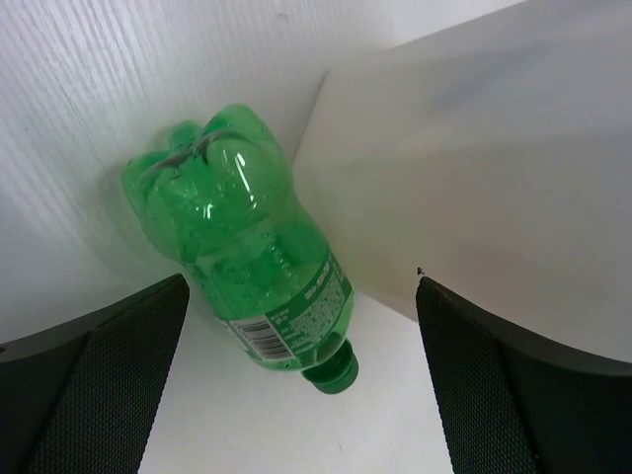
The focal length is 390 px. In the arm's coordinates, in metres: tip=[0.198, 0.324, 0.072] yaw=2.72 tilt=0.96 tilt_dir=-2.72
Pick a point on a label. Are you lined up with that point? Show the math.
Label: at (288, 331)
Where the gripper would land if lowered straight down: (292, 283)
Error right in the picture ≈ 0.000 m
Error up in the picture ≈ -0.021 m
Picture right, in the arm's axes = (cos(yaw), sin(yaw)) = (cos(2.72), sin(2.72)) = (-0.912, 0.409)
Picture up, in the arm's axes = (-sin(yaw), cos(yaw)) = (-0.409, -0.912)
Move = error right × picture right + error up × picture up = 0.000 × (-0.912, 0.409) + (-0.021) × (-0.409, -0.912) = (0.009, 0.019) m
Goal = tip + move = (0.198, 0.324) + (0.009, 0.019) = (0.207, 0.343) m
Distance to move = √(0.009² + 0.019²) = 0.021 m
Lined up (within 0.02 m)? 0.021 ≥ 0.02, so no
